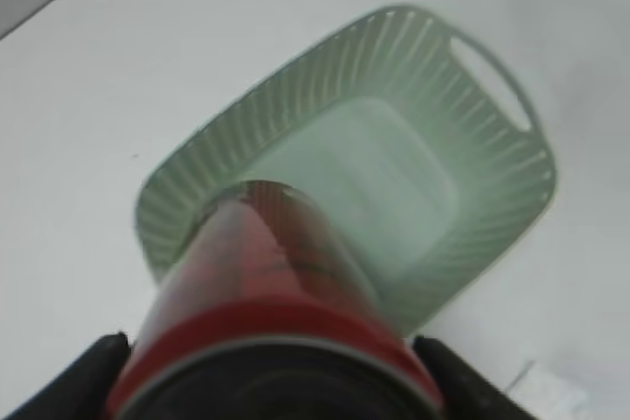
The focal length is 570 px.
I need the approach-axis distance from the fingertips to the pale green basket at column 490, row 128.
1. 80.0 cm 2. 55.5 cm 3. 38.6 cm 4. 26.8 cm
4.
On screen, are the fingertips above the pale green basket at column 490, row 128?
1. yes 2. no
2.
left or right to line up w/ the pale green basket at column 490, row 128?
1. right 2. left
1.
